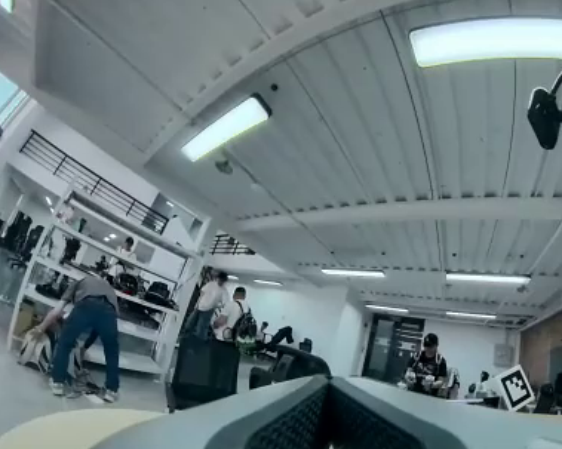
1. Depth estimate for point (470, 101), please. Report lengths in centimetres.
~116.4 centimetres.
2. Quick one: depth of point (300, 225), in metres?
~3.424 metres.
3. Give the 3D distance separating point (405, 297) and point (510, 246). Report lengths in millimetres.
~2847 millimetres.
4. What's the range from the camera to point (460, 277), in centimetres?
~244.9 centimetres.
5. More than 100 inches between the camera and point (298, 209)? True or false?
True.
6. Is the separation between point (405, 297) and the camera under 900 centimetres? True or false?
True.
